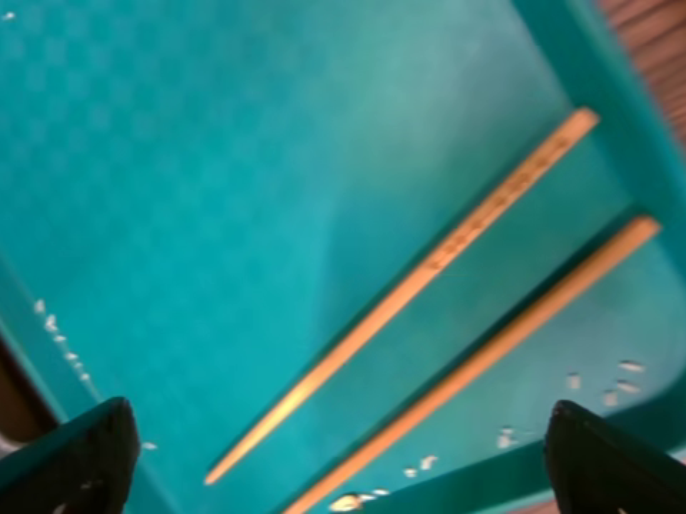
Compute the depth of the teal tray at pixel [186, 166] in camera coordinates. (in inches) No need to be exact. Don't use digits. Answer: eight inches
sideways offset the teal tray at pixel [186, 166] vs gripper
(in inches) No need to be exact. Don't use digits. Answer: left three inches
